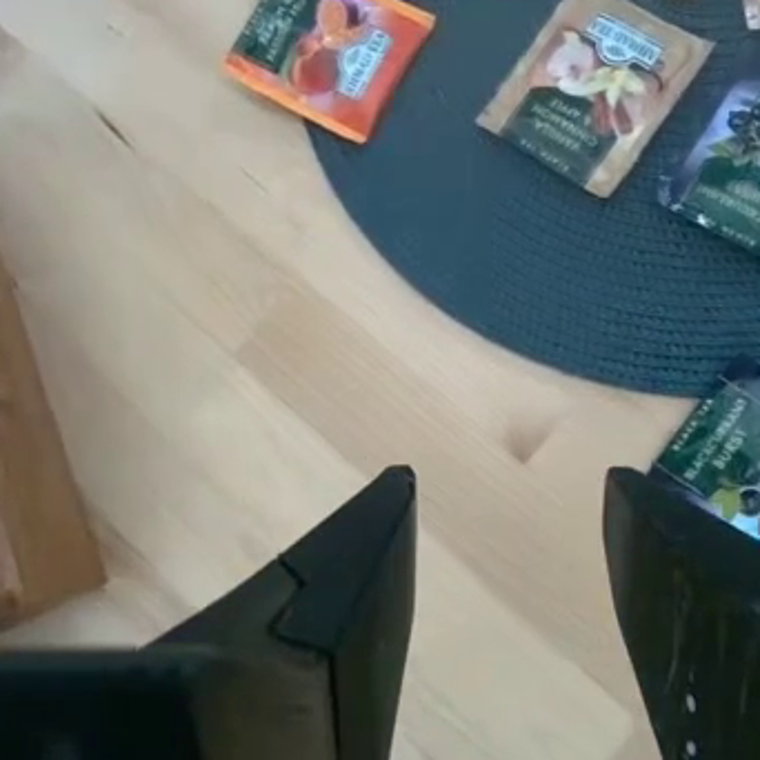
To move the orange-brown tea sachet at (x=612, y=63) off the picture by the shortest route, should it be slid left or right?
right
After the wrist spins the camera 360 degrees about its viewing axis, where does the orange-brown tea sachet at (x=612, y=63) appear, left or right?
right
